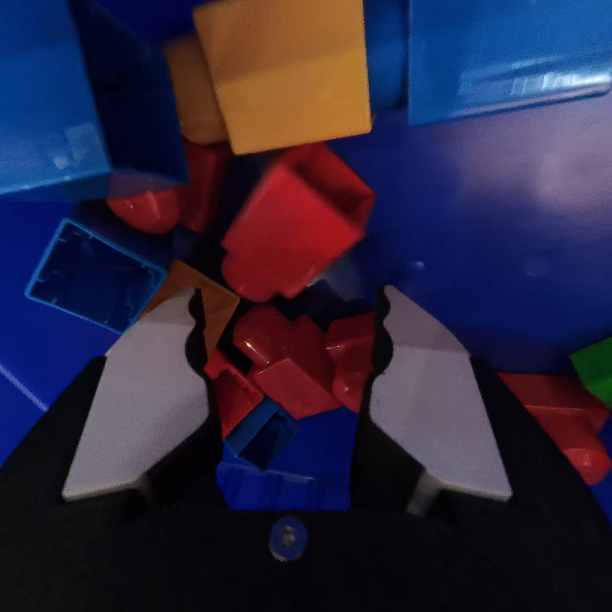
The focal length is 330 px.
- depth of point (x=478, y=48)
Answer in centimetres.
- Estimated at 6.7 centimetres.
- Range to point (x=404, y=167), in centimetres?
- Point (x=404, y=167) sits about 11.4 centimetres away.
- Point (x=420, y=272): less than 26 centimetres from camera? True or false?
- true
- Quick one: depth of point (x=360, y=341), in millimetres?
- It's about 140 millimetres away.
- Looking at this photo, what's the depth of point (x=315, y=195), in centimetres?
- Roughly 9.3 centimetres.
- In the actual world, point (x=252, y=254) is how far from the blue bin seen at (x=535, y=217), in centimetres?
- Straight line: 9.7 centimetres.
